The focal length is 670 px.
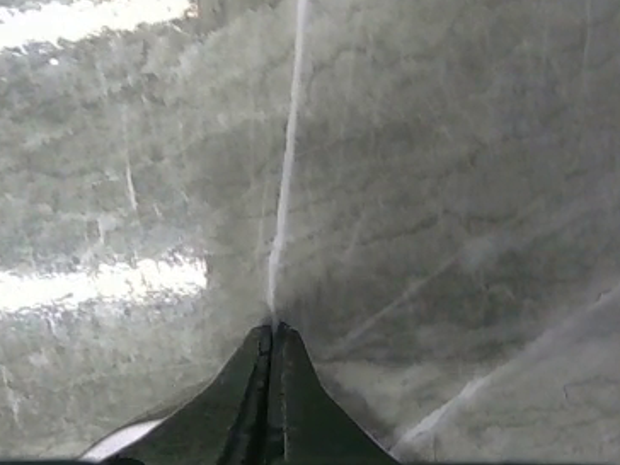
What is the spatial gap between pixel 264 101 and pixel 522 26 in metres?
0.050

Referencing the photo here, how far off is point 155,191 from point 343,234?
4.0cm

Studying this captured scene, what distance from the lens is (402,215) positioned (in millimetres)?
139

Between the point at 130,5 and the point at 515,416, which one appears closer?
the point at 130,5

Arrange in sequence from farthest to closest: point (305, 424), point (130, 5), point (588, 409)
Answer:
point (588, 409) → point (130, 5) → point (305, 424)

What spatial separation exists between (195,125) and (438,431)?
0.298 feet

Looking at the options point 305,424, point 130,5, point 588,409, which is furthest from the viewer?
point 588,409

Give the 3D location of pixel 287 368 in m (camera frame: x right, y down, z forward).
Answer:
(-0.004, 0.023, 0.113)

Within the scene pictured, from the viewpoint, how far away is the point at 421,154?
0.439 feet

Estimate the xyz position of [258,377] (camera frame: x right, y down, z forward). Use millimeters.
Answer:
(-9, 24, 110)

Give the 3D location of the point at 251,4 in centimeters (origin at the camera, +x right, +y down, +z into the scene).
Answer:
(-1.1, -4.2, 12.4)

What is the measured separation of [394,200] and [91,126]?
0.063 m

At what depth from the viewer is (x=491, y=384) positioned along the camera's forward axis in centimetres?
15.3

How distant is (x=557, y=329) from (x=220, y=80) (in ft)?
0.294

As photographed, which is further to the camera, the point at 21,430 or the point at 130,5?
the point at 21,430

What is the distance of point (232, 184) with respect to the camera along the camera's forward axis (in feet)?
0.451

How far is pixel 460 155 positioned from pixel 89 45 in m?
0.075

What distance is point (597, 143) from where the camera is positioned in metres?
0.132

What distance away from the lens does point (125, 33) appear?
12.7 centimetres

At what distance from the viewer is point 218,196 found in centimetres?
13.8

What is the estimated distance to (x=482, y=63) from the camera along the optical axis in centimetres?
12.7

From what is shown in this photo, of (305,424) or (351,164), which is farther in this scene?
(351,164)

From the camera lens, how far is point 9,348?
154 mm
